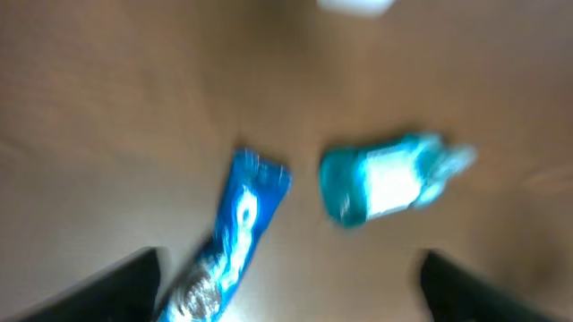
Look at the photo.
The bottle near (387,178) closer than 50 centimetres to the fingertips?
yes
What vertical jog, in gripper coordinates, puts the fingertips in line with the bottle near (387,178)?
down by 7.8 centimetres
